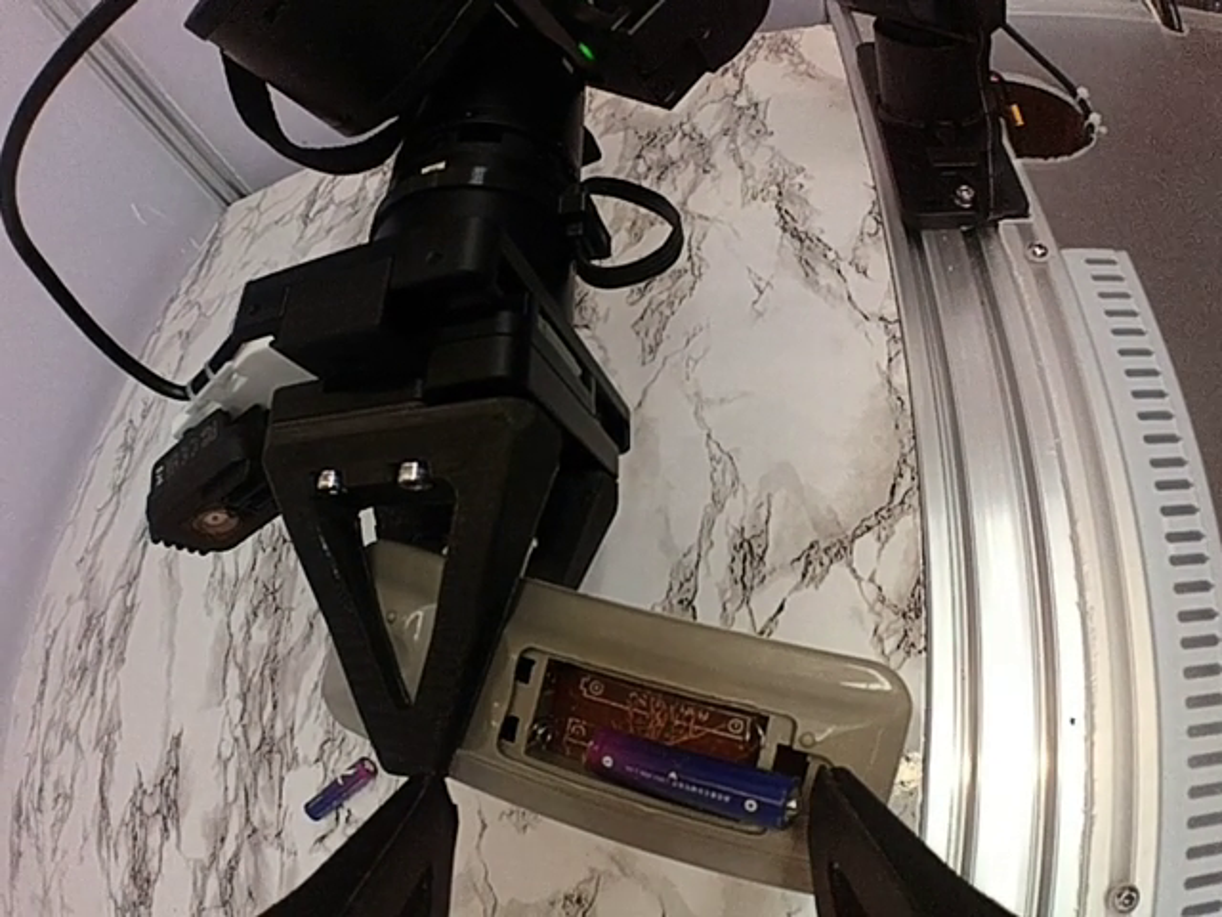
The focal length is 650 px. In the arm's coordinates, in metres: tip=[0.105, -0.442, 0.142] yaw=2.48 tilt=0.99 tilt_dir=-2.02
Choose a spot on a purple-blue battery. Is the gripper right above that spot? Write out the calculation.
Purple-blue battery: pixel (757, 797)
Where the gripper would land: (664, 808)
Gap right in the picture ≈ 0.018 m
Gap up in the picture ≈ 0.001 m
Picture right, in the arm's axes = (cos(yaw), sin(yaw)) = (cos(2.48), sin(2.48)) = (-0.789, 0.614)
Picture up, in the arm's axes = (-sin(yaw), cos(yaw)) = (-0.614, -0.789)
Move = gap right · picture right + gap up · picture up = 0.018 · (-0.789, 0.614) + 0.001 · (-0.614, -0.789) = (-0.015, 0.010) m
Goal = tip + move = (0.105, -0.442) + (-0.015, 0.010) = (0.090, -0.432) m
Length of the move = √((-0.015)² + 0.010²) = 0.018 m
Lined up (within 0.02 m)? 0.018 < 0.02, so yes
